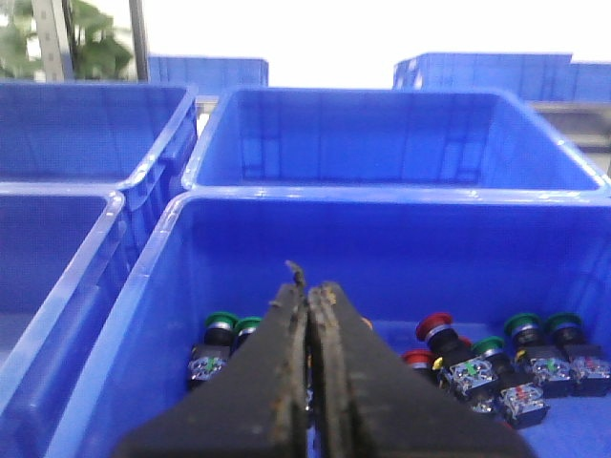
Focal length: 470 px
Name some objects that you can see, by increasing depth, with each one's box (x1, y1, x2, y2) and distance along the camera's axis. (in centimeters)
black bottle with green cap: [472, 336, 549, 428], 40.7 cm
black bottle with green cap: [545, 312, 611, 396], 43.1 cm
black bottle with green cap: [504, 313, 574, 398], 43.4 cm
black bottle with green cap: [188, 311, 239, 388], 43.6 cm
blue plastic bin: [46, 187, 611, 458], 46.2 cm
black bottle with green cap: [234, 317, 262, 351], 46.6 cm
blue plastic bin: [0, 190, 130, 457], 46.7 cm
blue plastic bin: [0, 83, 197, 254], 73.0 cm
blue plastic bin: [182, 89, 609, 196], 74.0 cm
blue plastic bin: [393, 52, 611, 102], 141.7 cm
blue plastic bin: [148, 55, 268, 97], 168.2 cm

